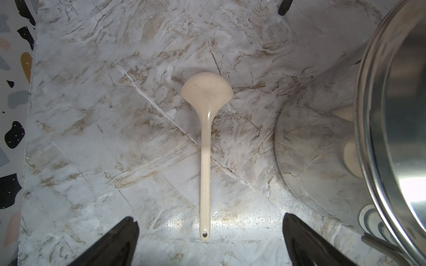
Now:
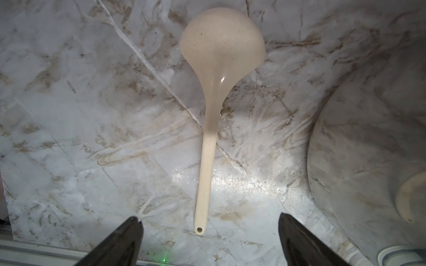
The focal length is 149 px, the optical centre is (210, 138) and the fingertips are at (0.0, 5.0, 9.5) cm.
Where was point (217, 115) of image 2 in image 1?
[209, 135]
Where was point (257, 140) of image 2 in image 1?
[239, 150]
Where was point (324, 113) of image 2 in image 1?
[279, 125]
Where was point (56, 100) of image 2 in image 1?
[86, 139]
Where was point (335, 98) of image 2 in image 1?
[285, 115]
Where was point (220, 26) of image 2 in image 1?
[205, 80]
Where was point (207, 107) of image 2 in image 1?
[202, 129]
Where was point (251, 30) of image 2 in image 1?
[223, 82]
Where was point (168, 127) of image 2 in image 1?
[174, 149]
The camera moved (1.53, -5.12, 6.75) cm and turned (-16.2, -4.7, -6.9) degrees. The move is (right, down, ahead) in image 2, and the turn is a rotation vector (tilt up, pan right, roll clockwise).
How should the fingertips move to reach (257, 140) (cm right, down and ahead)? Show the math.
In image 1: (239, 150)
Lens distortion: small
Corrected for the turn = (239, 150) rotated by (16.2, 4.7, 6.9) degrees = (253, 112)
Disparity in y = 112 − 140 = -28 px
Pixels from centre = 112 − 138 = -26 px
Depth = (focal length × move down − pixels from centre × move ahead) / disparity = (149 × (-5.12) − (-26) × 6.75) / (-28) = (-762.88 − (-175.5)) / (-28) = -587.38 / (-28) = 21.0 cm
Right of the camera = (x − centre x) × depth / focal length = (257 − 210) × 21.0 / 149 = 6.6 cm
Down from the camera = (y − centre y) × depth / focal length = (140 − 138) × 21.0 / 149 = 0.3 cm
From the fingertips = (right, down, depth) − fingertips = (6.6, 0.3, 21.0) − (0.0, 5.0, 9.5) = (6.6, -4.7, 11.5) cm
Is that point where the fingertips would close? no
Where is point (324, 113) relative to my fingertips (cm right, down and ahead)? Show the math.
In image 1: (279, 125)
Lens distortion: small
Corrected for the turn = (279, 125) rotated by (16.2, 4.7, 6.9) degrees = (303, 89)
Disparity in y = 89 − 113 = -24 px
Pixels from centre = 89 − 138 = -49 px
Depth = (focal length × move down − pixels from centre × move ahead) / disparity = (149 × (-5.12) − (-49) × 6.75) / (-24) = (-762.88 − (-330.75)) / (-24) = -432.13 / (-24) = 18.0 cm
Right of the camera = (x − centre x) × depth / focal length = (324 − 210) × 18.0 / 149 = 13.8 cm
Down from the camera = (y − centre y) × depth / focal length = (113 − 138) × 18.0 / 149 = -3.0 cm
From the fingertips = (right, down, depth) − fingertips = (13.8, -3.0, 18.0) − (0.0, 5.0, 9.5) = (13.8, -8.0, 8.5) cm
Is that point where the fingertips would close? no
